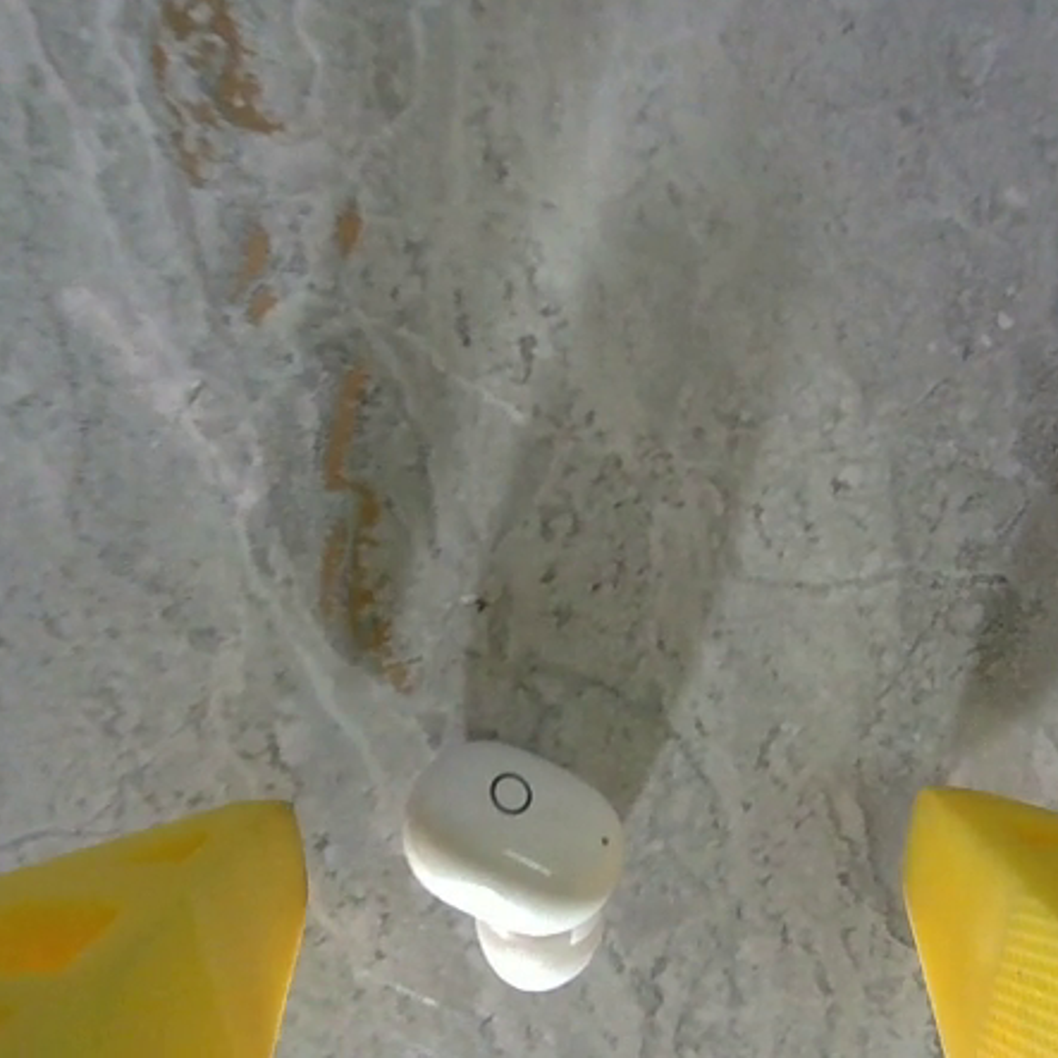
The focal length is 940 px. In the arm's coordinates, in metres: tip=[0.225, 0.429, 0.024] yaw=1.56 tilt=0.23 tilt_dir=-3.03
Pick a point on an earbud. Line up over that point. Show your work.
Earbud: at (509, 841)
Going straight down, the gripper lands at: (605, 839)
Offset right in the image: about -0.009 m
Offset up in the image: about 0.003 m
Image right, in the arm's axes = (cos(yaw), sin(yaw)) = (cos(1.56), sin(1.56)) = (0.011, 1.000)
Image up, in the arm's axes = (-sin(yaw), cos(yaw)) = (-1.000, 0.011)
Move = offset right * image right + offset up * image up = -0.009 * (0.011, 1.000) + 0.003 * (-1.000, 0.011) = (-0.003, -0.009) m
Goal = tip + move = (0.225, 0.429) + (-0.003, -0.009) = (0.222, 0.420) m
Distance to move = sqrt((-0.003)^2 + (-0.009)^2) = 0.009 m
Lined up already (within 0.02 m)? 0.009 < 0.02, so yes
